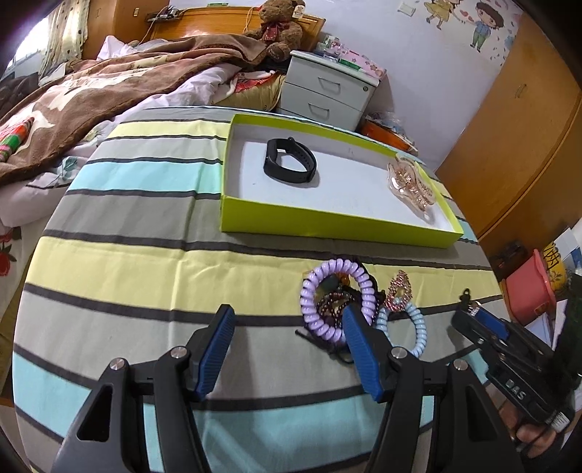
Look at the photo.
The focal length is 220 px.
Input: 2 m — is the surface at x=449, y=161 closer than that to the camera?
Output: yes
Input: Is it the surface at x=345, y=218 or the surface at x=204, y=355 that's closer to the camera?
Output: surface at x=204, y=355
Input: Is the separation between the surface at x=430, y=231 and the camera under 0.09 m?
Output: no
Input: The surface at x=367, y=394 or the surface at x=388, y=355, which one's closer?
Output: surface at x=388, y=355
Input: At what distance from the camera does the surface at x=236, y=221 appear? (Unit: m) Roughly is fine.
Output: 0.15
